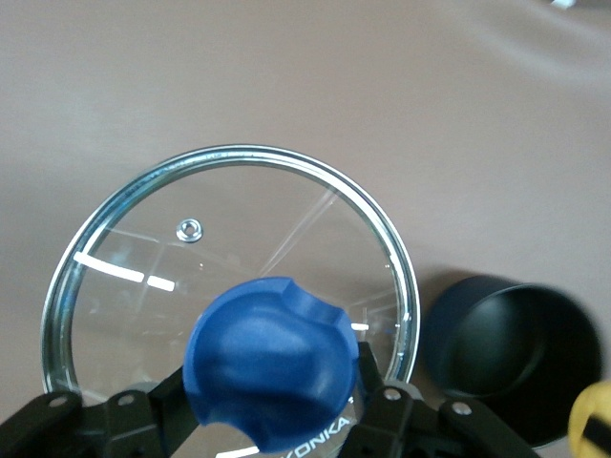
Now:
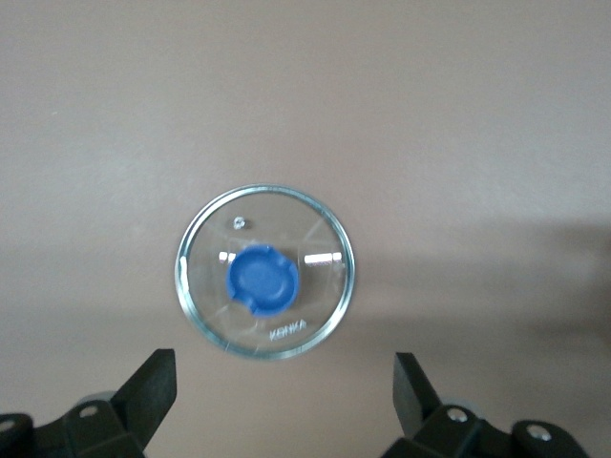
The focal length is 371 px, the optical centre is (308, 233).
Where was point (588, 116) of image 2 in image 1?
[399, 160]
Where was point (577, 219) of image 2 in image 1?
[369, 249]
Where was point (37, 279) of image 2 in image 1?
out of view
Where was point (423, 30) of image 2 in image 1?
[264, 45]
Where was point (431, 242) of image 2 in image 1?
[228, 238]
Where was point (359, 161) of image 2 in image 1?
[177, 150]
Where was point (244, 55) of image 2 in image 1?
[91, 29]
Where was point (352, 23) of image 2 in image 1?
[199, 24]
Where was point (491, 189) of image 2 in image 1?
[295, 203]
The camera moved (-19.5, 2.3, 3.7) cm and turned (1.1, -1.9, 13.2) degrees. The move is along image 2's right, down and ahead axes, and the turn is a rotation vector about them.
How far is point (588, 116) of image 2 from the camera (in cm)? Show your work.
In image 1: (399, 160)
Lens distortion: small
With the camera's turn undone = (399, 160) rotated by (-1.1, 1.9, -13.2) degrees = (393, 146)
Shift in x = 393 - 588 = -195 px
Pixels from centre = 393 - 308 = 85 px
Depth = (focal length * move right - pixels from centre * move ahead) / shift = (371 * (-19.5) - 85 * 3.7) / (-195) = (-7234.5 - 314.5) / (-195) = -7549 / (-195) = 38.7 cm
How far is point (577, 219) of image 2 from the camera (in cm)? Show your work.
In image 1: (369, 249)
Lens distortion: small
With the camera's turn undone = (369, 249) rotated by (-1.1, 1.9, -13.2) degrees = (385, 240)
Shift in x = 385 - 577 = -192 px
Pixels from centre = 385 - 308 = 77 px
Depth = (focal length * move right - pixels from centre * move ahead) / shift = (371 * (-19.5) - 77 * 3.7) / (-192) = (-7234.5 - 284.9) / (-192) = -7519.4 / (-192) = 39.2 cm
